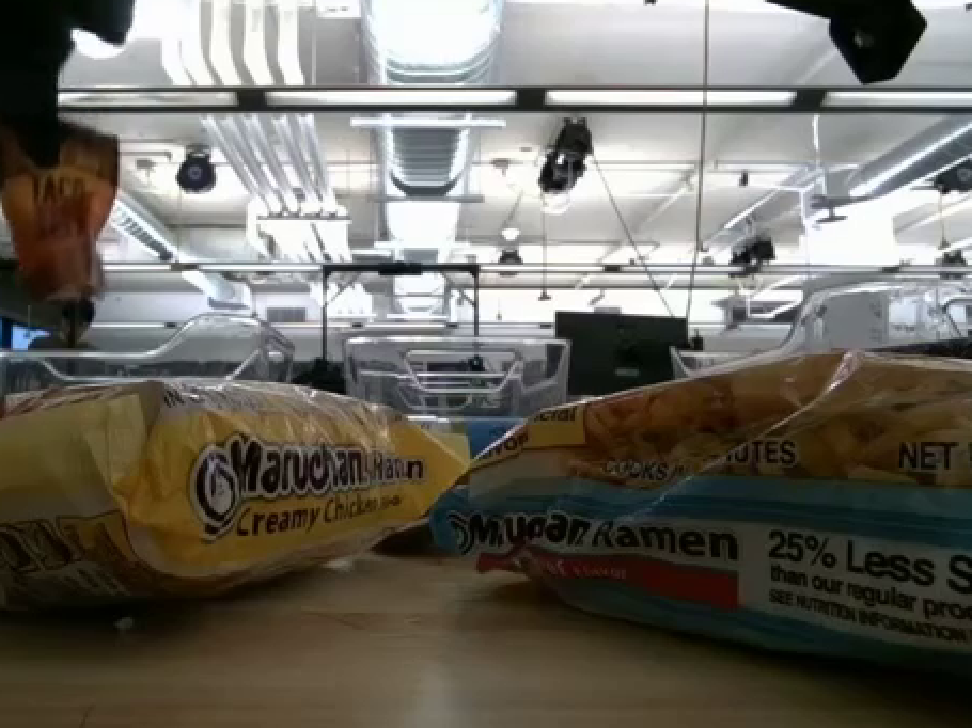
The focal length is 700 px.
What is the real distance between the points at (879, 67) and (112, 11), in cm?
49.5
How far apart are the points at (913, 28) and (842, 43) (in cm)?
4.8
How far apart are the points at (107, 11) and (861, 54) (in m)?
0.498
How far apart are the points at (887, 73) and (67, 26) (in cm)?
54.7
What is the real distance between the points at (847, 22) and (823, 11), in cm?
1.7
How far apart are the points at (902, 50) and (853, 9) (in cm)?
5.0
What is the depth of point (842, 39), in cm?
46.8
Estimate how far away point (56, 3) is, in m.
0.445
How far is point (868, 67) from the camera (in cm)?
45.3
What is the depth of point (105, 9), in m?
0.462
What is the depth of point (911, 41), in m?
0.422
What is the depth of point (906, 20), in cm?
42.6
